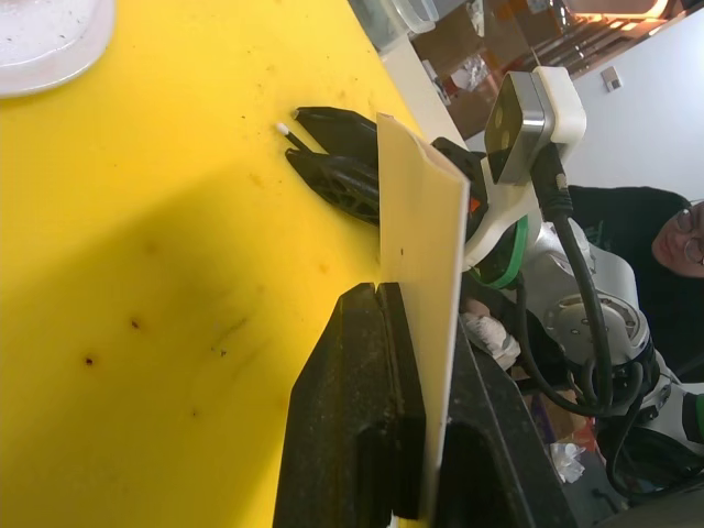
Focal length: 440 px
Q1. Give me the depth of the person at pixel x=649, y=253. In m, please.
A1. 0.948 m

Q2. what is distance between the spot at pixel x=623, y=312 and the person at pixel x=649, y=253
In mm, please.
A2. 847 mm

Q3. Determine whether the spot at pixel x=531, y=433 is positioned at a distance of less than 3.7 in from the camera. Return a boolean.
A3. True

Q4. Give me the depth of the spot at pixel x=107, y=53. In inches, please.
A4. 5.6 in

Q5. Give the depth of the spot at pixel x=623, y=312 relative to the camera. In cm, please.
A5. 26.0 cm

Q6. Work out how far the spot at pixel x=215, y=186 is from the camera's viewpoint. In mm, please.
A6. 161 mm

